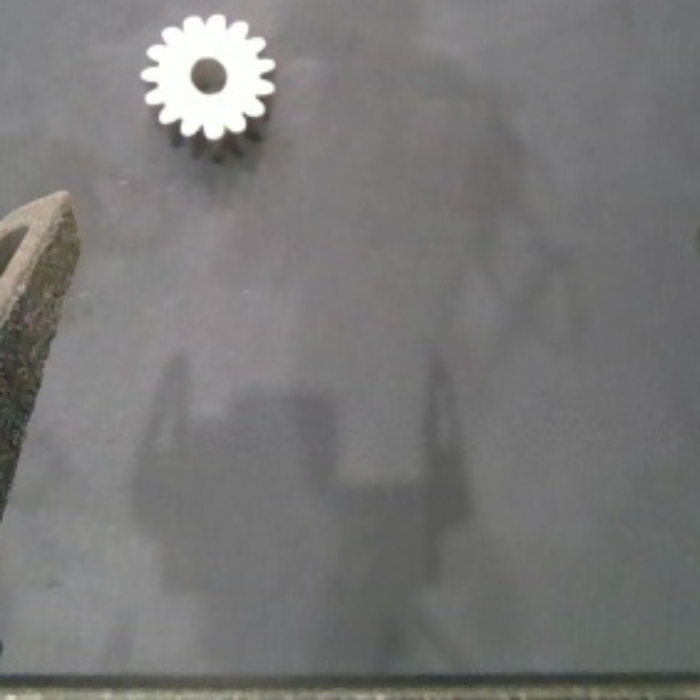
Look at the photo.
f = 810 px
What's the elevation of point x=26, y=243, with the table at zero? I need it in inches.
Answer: It's 8.8 inches up.
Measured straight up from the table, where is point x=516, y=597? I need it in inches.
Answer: Its height is 0.0 inches.
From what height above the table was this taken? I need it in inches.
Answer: It's 13.2 inches up.
